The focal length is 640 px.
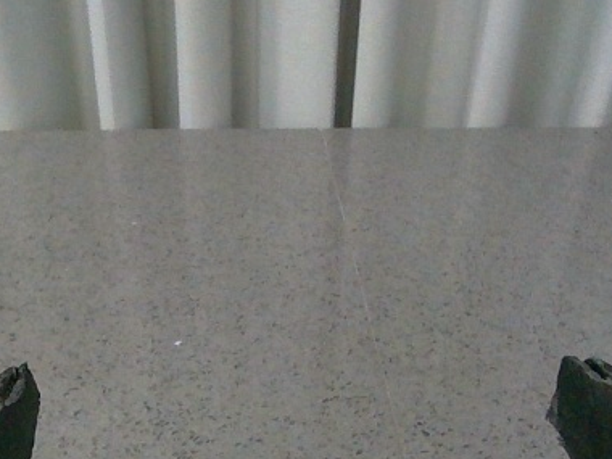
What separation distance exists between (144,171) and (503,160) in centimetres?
32.5

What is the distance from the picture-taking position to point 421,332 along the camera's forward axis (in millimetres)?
377

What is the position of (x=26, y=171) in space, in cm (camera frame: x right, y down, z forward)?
(-24.6, -5.1, 54.1)

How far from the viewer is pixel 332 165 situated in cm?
58.3

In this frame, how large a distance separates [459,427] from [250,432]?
0.328 feet

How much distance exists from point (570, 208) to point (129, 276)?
34.4 cm

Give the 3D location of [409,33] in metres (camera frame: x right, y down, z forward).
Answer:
(0.101, -0.195, 0.655)

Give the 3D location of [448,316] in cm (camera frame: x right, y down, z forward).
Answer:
(8.3, 5.2, 39.3)

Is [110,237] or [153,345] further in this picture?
[110,237]

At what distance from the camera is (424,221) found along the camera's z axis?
19.53 inches

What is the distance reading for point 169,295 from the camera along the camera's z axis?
39.4 centimetres

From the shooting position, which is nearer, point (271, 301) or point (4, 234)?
point (271, 301)

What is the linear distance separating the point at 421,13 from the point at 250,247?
1.108 ft

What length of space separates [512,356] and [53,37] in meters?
0.533

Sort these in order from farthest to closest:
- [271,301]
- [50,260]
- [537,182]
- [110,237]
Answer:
[537,182] → [110,237] → [50,260] → [271,301]

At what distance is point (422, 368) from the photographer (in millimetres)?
351

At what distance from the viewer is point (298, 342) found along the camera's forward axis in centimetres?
36.2

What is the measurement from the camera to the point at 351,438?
30.3 centimetres

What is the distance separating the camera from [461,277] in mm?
432

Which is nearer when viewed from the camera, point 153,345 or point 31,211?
point 153,345

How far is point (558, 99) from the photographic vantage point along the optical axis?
0.715m

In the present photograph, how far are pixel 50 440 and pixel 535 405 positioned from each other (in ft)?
0.778

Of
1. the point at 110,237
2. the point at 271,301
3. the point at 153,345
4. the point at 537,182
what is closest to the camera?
the point at 153,345
